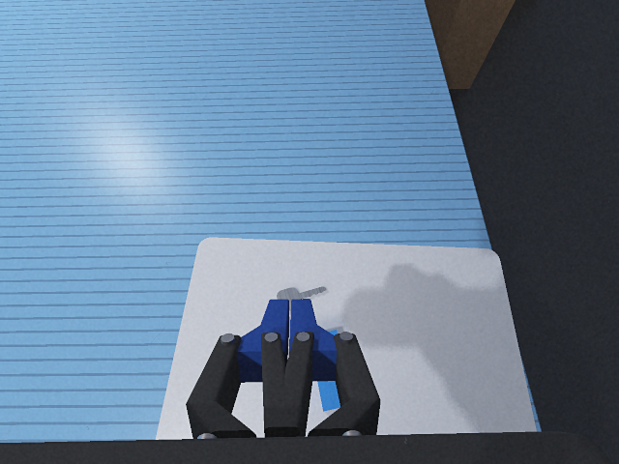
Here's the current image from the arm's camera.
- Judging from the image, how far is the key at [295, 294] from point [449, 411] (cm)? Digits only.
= 18.2
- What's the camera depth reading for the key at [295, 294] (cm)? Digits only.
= 34.3
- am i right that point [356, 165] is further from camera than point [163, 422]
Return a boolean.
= true
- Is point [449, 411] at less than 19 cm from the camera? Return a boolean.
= false
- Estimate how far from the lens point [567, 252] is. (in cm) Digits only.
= 131.8
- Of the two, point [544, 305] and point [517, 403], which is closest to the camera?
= point [517, 403]
